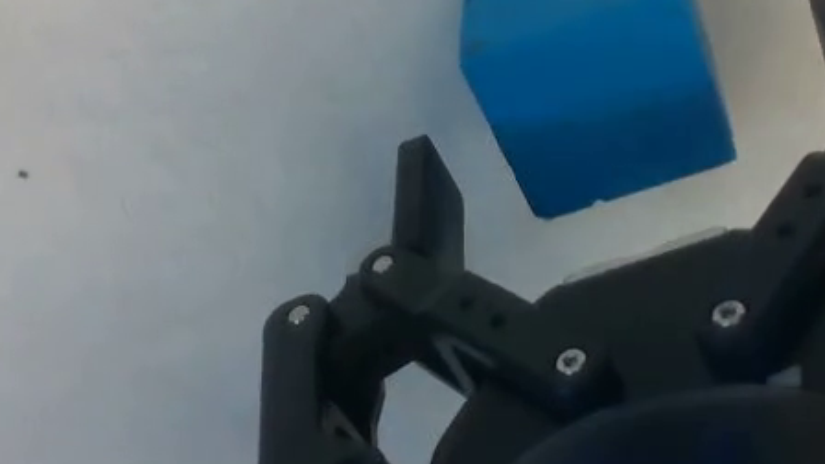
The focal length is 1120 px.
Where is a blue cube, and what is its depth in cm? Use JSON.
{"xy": [586, 58], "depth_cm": 23.9}
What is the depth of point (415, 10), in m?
0.287
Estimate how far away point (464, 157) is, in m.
0.317
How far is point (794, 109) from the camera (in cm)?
30.3
